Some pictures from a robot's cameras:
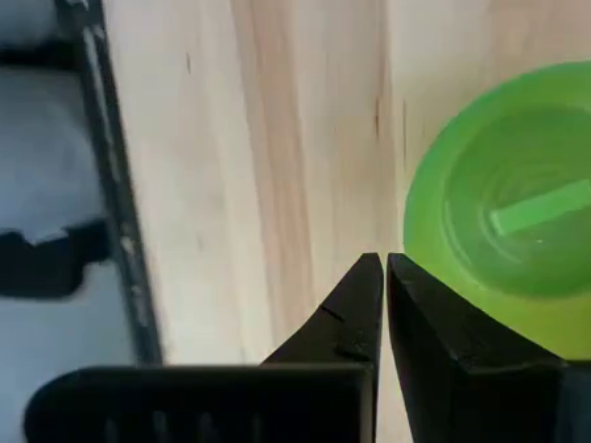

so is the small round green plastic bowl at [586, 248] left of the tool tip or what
no
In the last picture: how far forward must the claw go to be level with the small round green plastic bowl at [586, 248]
3.1 in
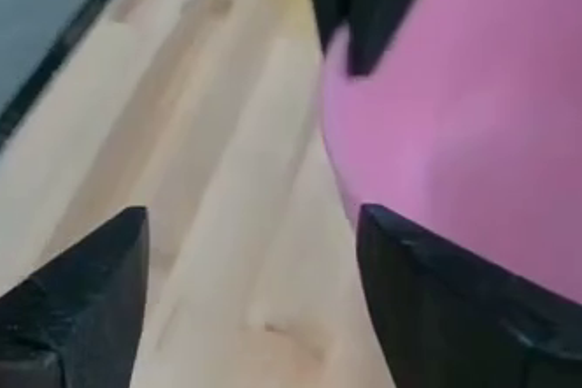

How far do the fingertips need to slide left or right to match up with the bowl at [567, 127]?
right by 4.1 in
